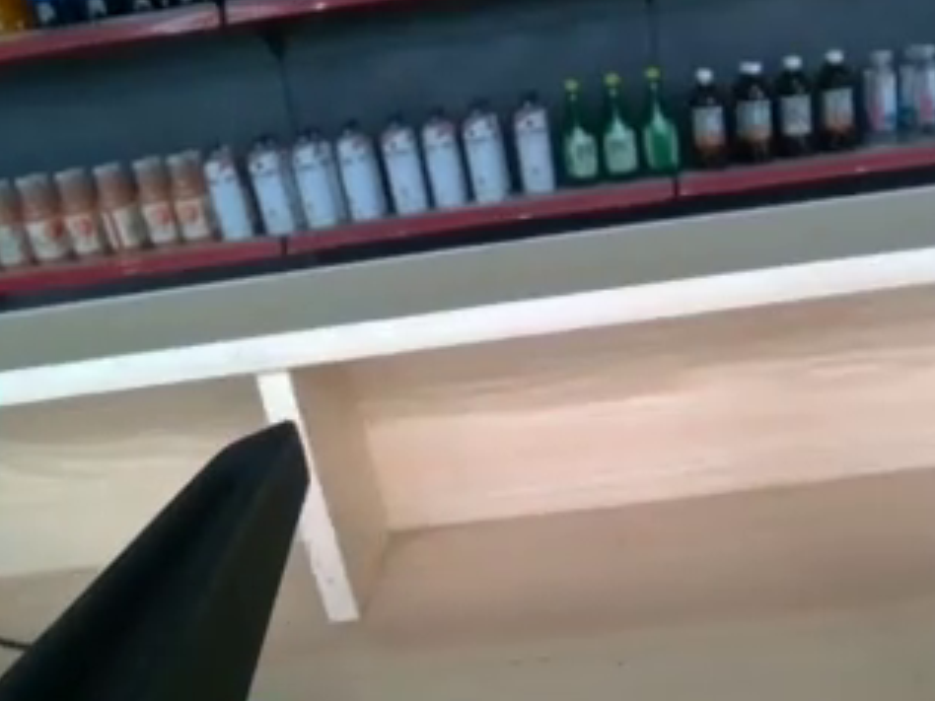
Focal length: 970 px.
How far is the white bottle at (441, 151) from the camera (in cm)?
187.0
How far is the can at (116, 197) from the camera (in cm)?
181.4
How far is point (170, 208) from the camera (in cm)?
187.2
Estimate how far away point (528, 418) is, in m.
0.56
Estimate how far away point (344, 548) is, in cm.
51.0
